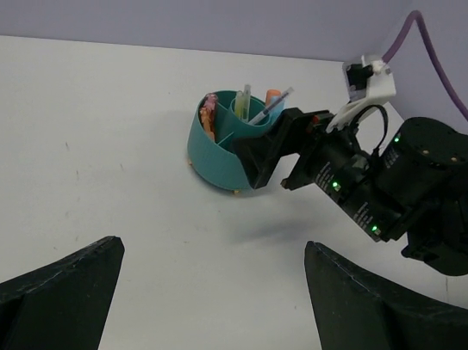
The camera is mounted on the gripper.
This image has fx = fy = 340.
Horizontally speaking, is the orange cap right of the tool tip?
[a] Yes
[b] No
a

what's the forward distance to the orange cap from the fingertips along the gripper's axis
[a] 361 cm
[b] 173 cm
[c] 39 cm
[d] 82 cm
c

Quick sanity check: is the teal organizer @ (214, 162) closer than 64 cm to the end effector tips?
[a] No
[b] Yes
b

